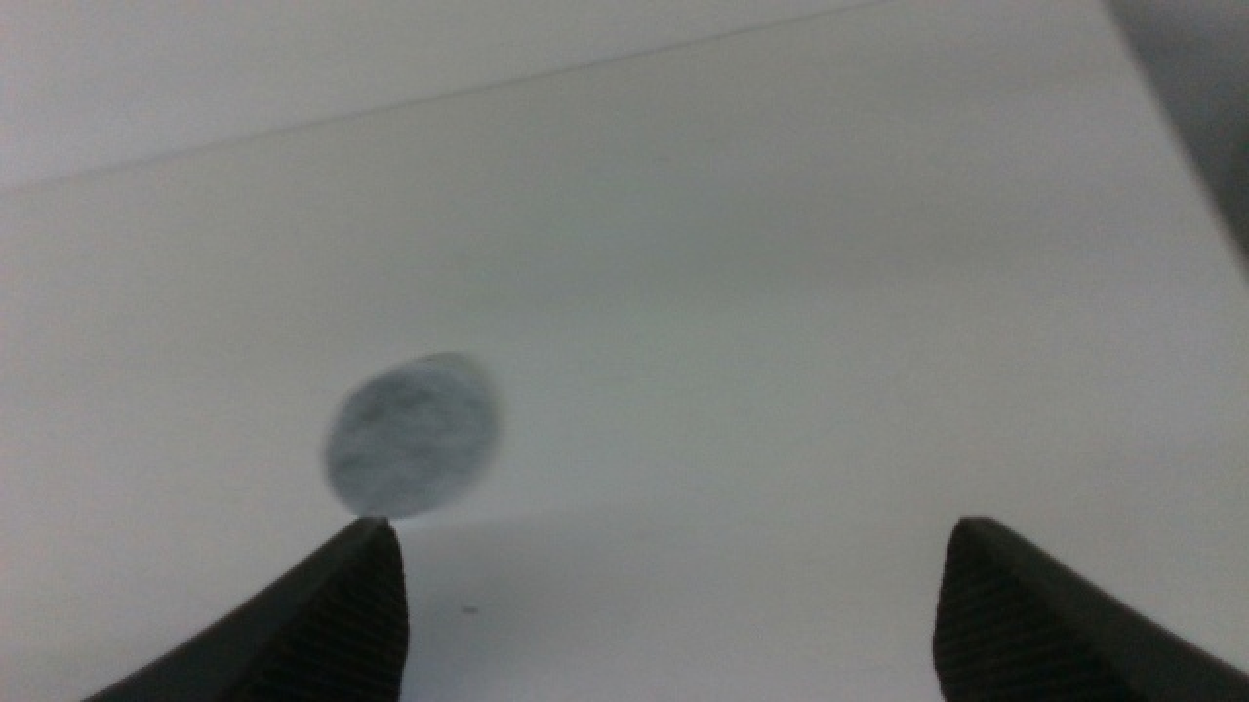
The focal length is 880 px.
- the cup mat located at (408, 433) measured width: 3.8 in.
